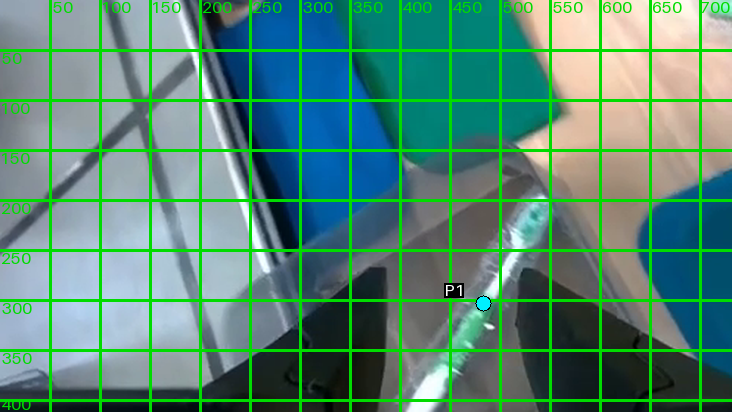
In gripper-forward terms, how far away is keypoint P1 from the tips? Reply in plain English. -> About 5.5 in.
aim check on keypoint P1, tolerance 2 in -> no
